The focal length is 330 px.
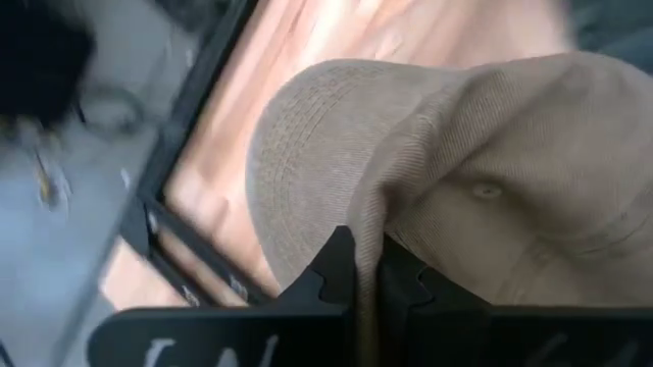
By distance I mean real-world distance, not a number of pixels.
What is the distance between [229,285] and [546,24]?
0.414 metres

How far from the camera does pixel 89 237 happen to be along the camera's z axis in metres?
1.577

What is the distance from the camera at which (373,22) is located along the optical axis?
0.343 metres

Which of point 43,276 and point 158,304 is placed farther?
point 43,276

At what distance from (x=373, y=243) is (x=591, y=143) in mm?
115

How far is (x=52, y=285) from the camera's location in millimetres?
1685

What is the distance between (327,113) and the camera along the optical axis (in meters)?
0.137

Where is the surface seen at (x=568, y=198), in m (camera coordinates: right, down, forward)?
(0.101, 0.005, 0.138)

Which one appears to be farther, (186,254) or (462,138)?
(186,254)

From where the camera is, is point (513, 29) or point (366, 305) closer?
point (366, 305)

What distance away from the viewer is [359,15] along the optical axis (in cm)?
35.1

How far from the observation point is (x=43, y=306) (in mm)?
1712

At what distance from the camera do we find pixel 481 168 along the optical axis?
0.433 ft

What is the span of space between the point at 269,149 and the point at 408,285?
3.82 inches

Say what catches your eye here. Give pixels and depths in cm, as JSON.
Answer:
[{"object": "tan hat", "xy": [480, 184], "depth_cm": 13.8}]

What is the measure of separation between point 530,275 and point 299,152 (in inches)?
4.81

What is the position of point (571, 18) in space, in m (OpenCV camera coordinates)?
(0.205, -0.142, 0.276)

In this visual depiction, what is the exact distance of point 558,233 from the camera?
0.150 metres
